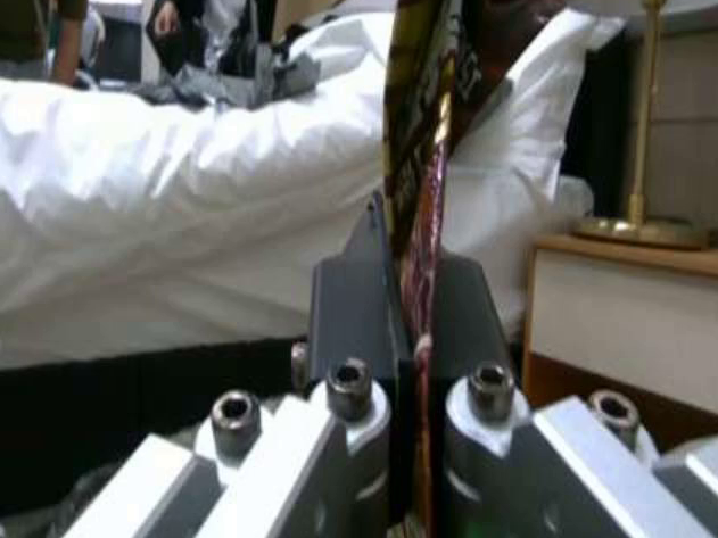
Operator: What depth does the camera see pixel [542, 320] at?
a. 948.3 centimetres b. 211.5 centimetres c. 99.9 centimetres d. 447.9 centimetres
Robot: c. 99.9 centimetres
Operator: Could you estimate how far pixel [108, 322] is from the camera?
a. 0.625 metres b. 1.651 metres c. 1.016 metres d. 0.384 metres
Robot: a. 0.625 metres
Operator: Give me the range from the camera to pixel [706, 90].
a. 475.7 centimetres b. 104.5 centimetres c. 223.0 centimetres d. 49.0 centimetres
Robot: b. 104.5 centimetres
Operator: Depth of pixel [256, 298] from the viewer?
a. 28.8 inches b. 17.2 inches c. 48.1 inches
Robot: a. 28.8 inches
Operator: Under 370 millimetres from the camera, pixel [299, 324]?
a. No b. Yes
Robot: a. No
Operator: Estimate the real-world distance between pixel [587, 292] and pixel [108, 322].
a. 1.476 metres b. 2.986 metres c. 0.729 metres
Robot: c. 0.729 metres
